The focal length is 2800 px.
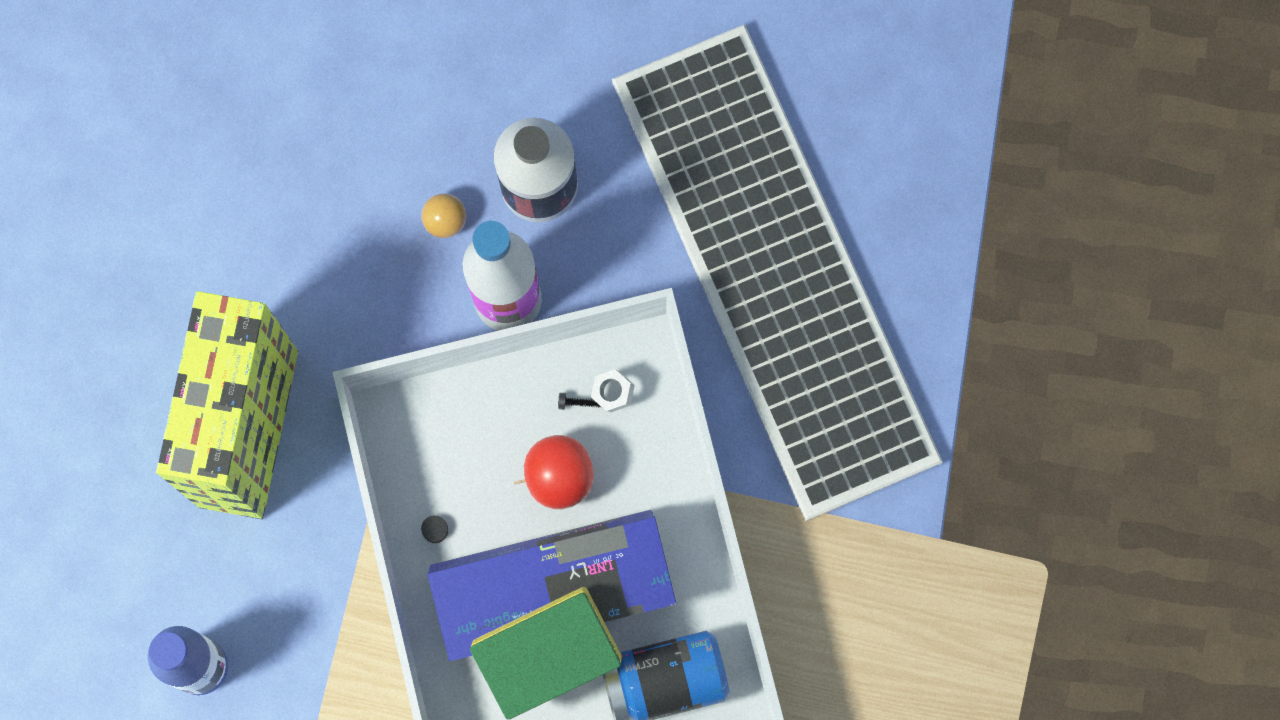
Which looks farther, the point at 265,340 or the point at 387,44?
the point at 387,44

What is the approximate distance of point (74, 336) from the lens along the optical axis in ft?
8.148

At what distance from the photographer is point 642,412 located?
2460 mm

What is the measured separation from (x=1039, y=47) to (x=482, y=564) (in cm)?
138.9

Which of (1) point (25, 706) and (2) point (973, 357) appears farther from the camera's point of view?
(2) point (973, 357)

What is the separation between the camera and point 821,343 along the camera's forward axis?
2.455m

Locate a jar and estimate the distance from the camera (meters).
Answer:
[667, 678], 2.353 meters

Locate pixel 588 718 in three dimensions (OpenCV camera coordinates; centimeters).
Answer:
(-4.4, 30.9, 241.0)

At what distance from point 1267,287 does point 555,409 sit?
1264 millimetres

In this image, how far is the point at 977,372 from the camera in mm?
3384

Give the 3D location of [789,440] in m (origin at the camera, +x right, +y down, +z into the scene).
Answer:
(0.130, 0.070, 2.439)

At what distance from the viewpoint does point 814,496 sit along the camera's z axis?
2.429m

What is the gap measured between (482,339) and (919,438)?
39.1 centimetres

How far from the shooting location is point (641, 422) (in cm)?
245.8

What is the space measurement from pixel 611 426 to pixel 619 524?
4.73 inches

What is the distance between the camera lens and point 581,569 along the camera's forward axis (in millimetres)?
2358

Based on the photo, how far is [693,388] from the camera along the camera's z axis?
2.390 m

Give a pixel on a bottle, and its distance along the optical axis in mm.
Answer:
(536,169), 2383 mm
